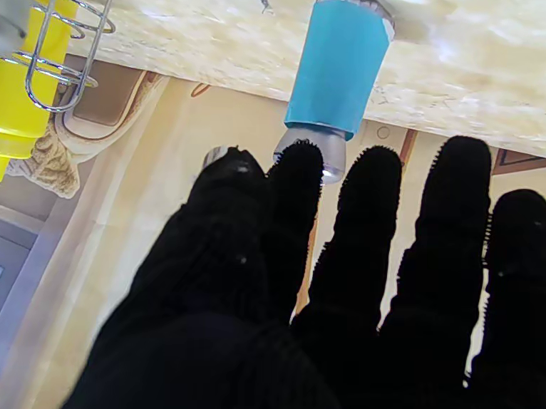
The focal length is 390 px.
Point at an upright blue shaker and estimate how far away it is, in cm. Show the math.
Location: (333, 78)
Endpoints: (296, 71), (369, 97)
Size in pixels = √((369 - 296)² + (97 - 71)²) = 77 px
Physical size ≈ 3.8 cm
Distance = focal length × physical size / size in pixels = 390 × 3.8 / 77 = 19.2 cm
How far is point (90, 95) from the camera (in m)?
0.557
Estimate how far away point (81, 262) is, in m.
0.500
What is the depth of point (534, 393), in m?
0.096
